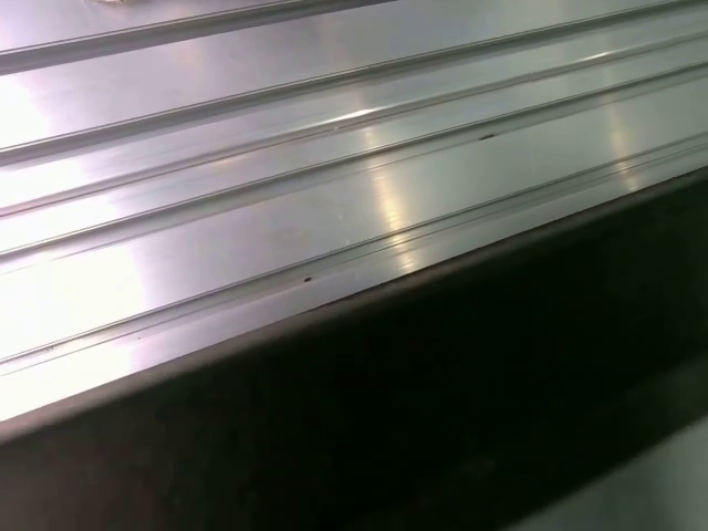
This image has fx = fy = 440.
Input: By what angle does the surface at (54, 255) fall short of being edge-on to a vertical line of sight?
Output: 90°
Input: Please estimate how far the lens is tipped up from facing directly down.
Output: 14°
